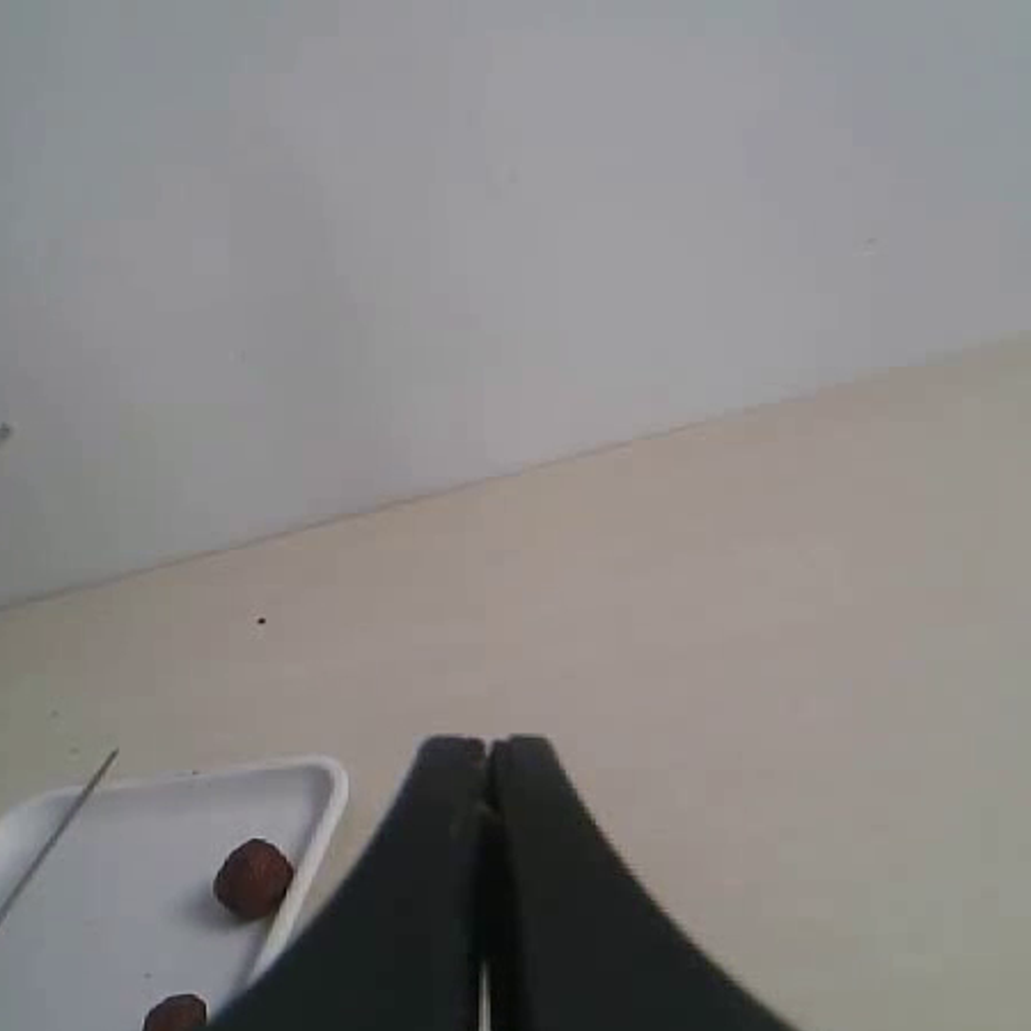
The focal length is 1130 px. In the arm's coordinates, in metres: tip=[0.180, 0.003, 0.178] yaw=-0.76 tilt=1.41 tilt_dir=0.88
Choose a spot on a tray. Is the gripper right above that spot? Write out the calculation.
Tray: pixel (115, 929)
Spot straight below the gripper: below the picture
Gap right in the picture ≈ -0.229 m
Gap up in the picture ≈ 0.214 m
Picture right, in the arm's axes = (cos(yaw), sin(yaw)) = (cos(-0.76), sin(-0.76)) = (0.725, -0.689)
Picture up, in the arm's axes = (-sin(yaw), cos(yaw)) = (0.689, 0.725)
Move = gap right · picture right + gap up · picture up = -0.229 · (0.725, -0.689) + 0.214 · (0.689, 0.725) = (-0.019, 0.313) m
Target = tip + move = (0.180, 0.003) + (-0.019, 0.313) = (0.161, 0.316) m
Length of the move = √((-0.019)² + 0.313²) = 0.314 m
Lined up (within 0.02 m)? 0.314 ≥ 0.02, so no
